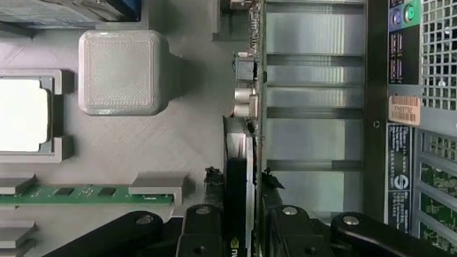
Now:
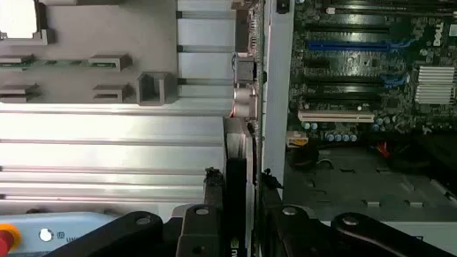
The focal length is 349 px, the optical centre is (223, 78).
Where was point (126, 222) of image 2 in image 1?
on the gripper
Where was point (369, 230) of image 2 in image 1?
on the gripper
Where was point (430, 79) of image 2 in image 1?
out of view
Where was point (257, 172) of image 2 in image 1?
on the gripper
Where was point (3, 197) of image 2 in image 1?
out of view
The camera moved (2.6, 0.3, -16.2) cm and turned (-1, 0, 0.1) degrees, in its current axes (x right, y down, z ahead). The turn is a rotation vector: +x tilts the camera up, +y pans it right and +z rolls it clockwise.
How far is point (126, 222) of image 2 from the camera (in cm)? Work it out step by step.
In image 1: it moves with the camera, so can't triangulate
Depth ≈ 9.8 cm
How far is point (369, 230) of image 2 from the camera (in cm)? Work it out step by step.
In image 1: it moves with the camera, so can't triangulate
Depth ≈ 9.5 cm
